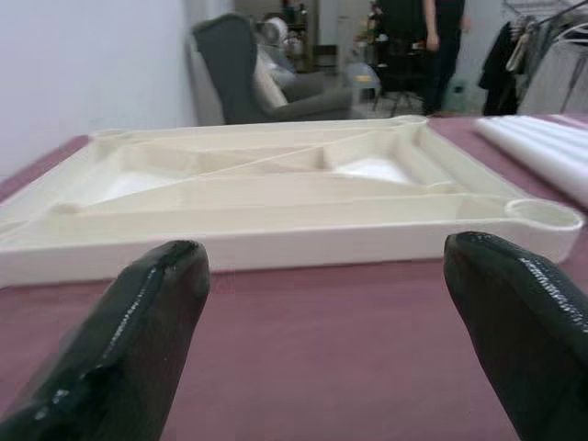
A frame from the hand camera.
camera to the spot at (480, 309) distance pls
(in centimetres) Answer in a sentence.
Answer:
Its depth is about 8.3cm.
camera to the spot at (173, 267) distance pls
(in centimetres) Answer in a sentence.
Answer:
Its depth is about 7.9cm.
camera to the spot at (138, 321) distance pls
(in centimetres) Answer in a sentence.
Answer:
Its depth is about 6.3cm.
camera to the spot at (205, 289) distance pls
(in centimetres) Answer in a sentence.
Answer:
Its depth is about 10.0cm.
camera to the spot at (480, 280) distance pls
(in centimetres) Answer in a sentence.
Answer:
Its depth is about 8.3cm.
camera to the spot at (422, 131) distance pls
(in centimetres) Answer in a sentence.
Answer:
Its depth is about 51.7cm.
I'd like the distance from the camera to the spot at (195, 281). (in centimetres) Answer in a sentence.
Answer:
That's 9.2cm.
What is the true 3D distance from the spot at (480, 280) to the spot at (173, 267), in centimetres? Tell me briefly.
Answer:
About 6.7cm.
